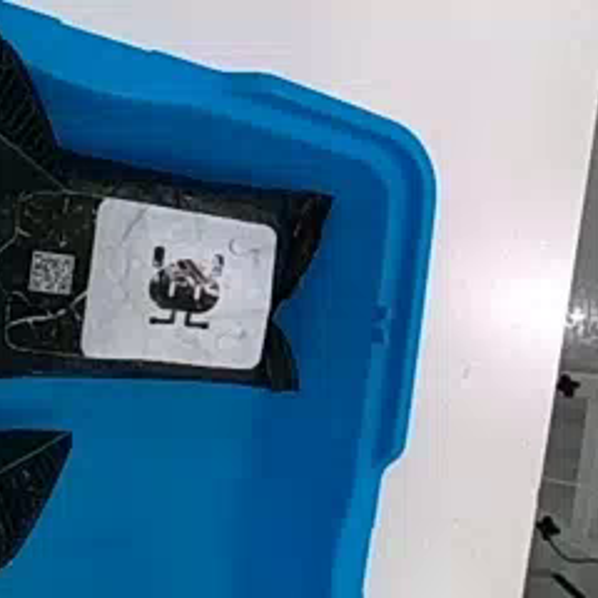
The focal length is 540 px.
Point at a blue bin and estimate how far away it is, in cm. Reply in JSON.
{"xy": [213, 504], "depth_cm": 24.6}
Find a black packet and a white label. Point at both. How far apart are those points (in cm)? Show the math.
Black packet: pixel (13, 237), depth ~ 18.0 cm
White label: pixel (178, 302), depth ~ 19.9 cm
Offset in the image plane ~ 5.7 cm
Depth offset = 19.9 - 18.0 = 1.9 cm
Total distance = sqrt(offset in the image plane**2 + depth offset**2) = sqrt(5.7**2 + 1.9**2) = 6.0 cm
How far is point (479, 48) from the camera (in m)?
0.309
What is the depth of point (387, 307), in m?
0.198
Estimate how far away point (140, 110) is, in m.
0.161
